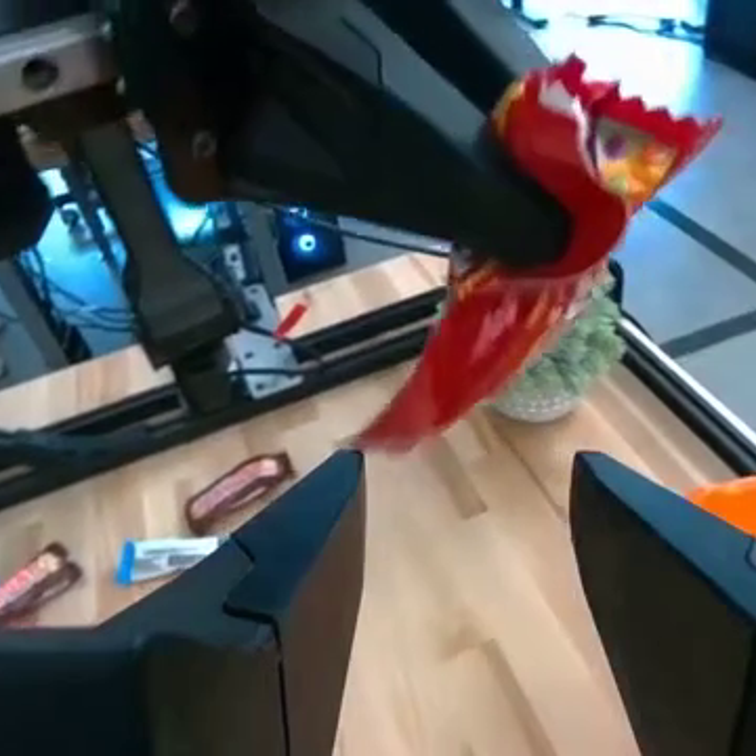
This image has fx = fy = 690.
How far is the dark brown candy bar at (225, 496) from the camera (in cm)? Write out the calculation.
Actual size ≈ 9.7 cm
Endpoints: (188, 523), (286, 455)
Apparent size = √((286 − 188)² + (523 − 455)²) = 119 px
Depth = focal length × actual size ÷ apparent size = 690 × 9.7 ÷ 119 = 56.2 cm
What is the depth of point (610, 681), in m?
0.431
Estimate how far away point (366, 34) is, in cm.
10.9
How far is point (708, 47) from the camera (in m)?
3.523
